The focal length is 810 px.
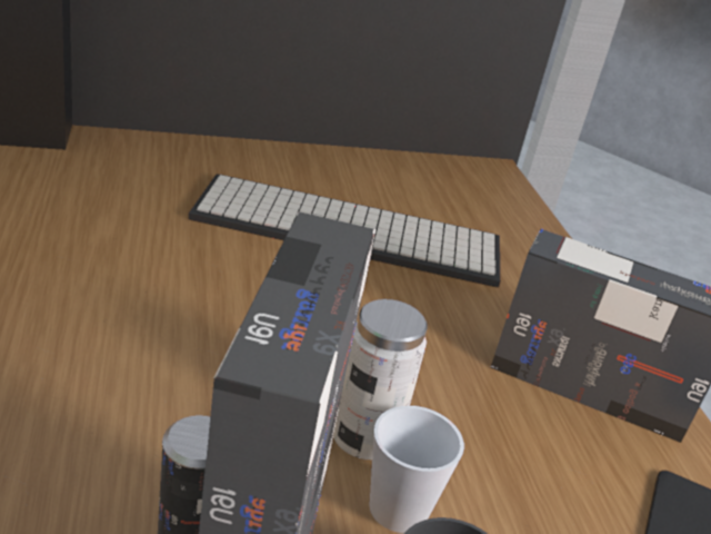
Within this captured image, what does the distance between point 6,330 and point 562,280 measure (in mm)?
594

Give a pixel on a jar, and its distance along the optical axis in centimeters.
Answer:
(379, 371), 72.7 centimeters

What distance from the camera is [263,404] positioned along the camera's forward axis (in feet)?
1.299

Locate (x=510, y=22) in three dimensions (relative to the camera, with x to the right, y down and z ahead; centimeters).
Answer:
(25.6, -40.2, 134.5)

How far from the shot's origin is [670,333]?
842 mm

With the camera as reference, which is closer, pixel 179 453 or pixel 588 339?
pixel 179 453

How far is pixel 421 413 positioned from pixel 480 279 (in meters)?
0.399

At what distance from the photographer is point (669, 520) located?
30.77 inches

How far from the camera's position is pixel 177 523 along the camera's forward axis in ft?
2.001

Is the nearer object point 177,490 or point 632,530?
point 177,490

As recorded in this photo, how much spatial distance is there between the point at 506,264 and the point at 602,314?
0.308m

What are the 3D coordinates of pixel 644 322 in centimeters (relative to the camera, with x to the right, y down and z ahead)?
(30.0, 5.7, 84.7)

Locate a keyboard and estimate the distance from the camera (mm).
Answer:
(391, 227), 1168 mm

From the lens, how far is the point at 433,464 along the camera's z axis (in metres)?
0.741

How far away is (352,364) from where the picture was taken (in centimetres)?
74.5

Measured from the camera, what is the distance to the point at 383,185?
4.304 ft

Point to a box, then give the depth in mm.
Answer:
(617, 334), 866 mm

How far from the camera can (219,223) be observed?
1.111m

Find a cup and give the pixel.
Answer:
(416, 446)

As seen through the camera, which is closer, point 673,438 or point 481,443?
point 481,443

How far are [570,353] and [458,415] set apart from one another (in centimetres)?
14.5
